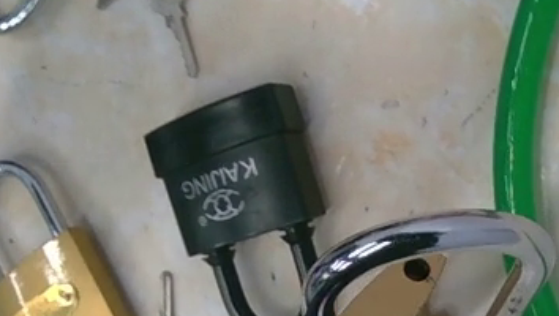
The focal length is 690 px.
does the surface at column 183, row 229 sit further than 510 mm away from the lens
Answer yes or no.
No
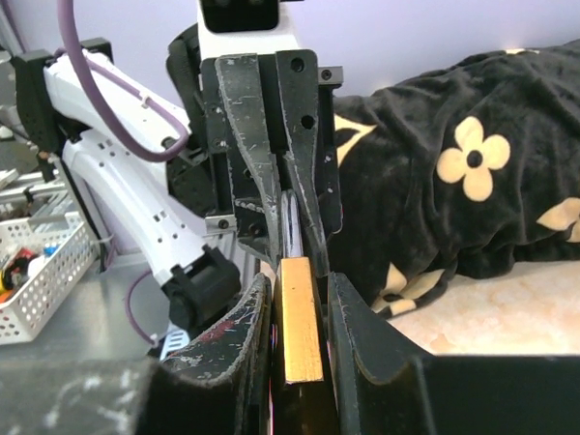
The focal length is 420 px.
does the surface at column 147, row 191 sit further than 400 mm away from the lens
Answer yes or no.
Yes
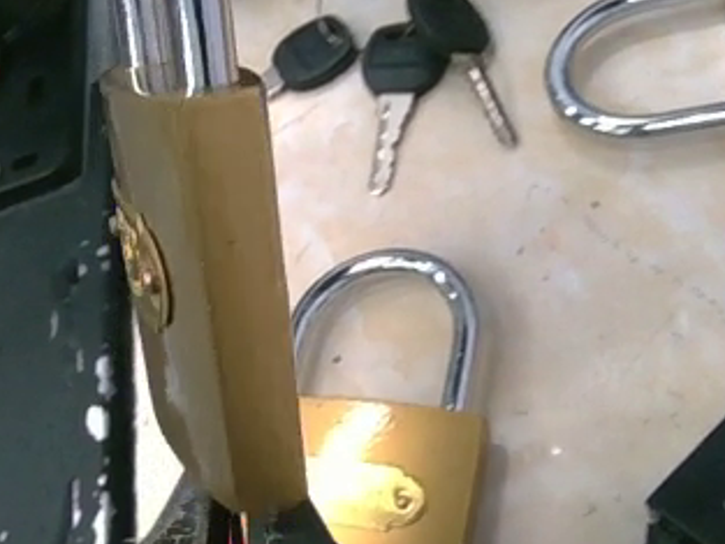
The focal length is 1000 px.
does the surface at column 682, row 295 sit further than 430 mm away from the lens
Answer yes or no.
No
